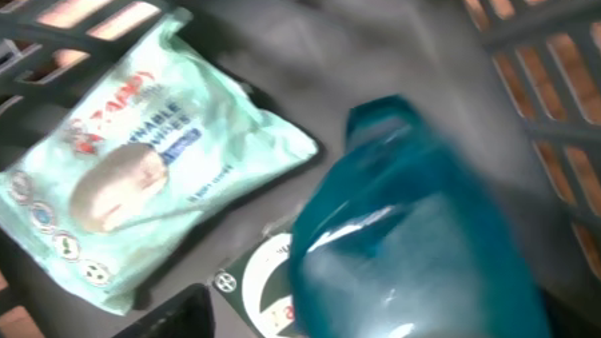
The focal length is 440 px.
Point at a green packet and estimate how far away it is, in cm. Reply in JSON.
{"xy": [164, 144], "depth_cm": 16.6}
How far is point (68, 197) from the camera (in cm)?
16.8
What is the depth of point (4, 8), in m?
0.124
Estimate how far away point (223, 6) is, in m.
0.179
